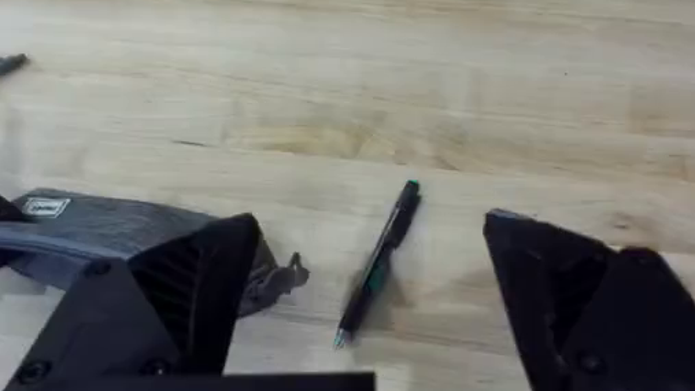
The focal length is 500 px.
**Question:** depth of the surface at (229, 144) relative to the surface at (657, 179), how much more
Use inches.
**Answer:** 2.5

**Question:** Of the surface at (431, 334) and the surface at (246, 7), which has the smaller depth?
**Answer:** surface at (431, 334)

**Question:** how far is it the surface at (387, 228) to the dark pen near (380, 261)
Use inches.
**Answer:** 1.0

